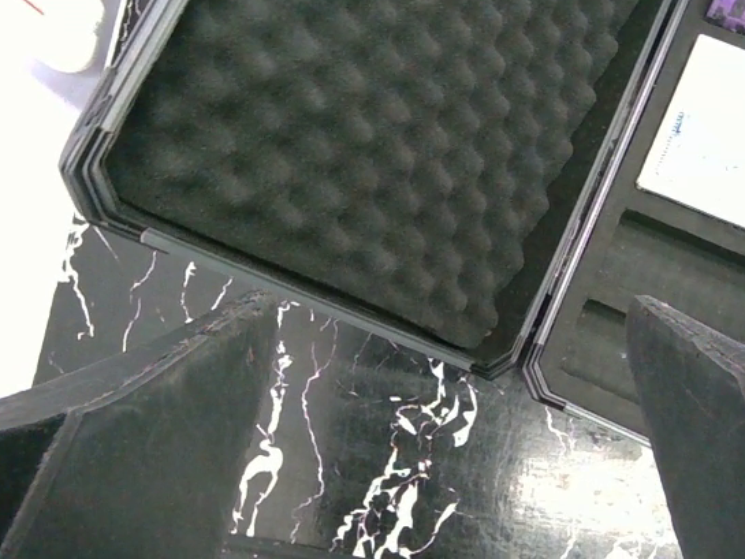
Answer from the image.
Guess how far the case at <361, 134> is from the lens. 0.248 metres
The case at <361, 134> left of the gripper? (Y/N) Y
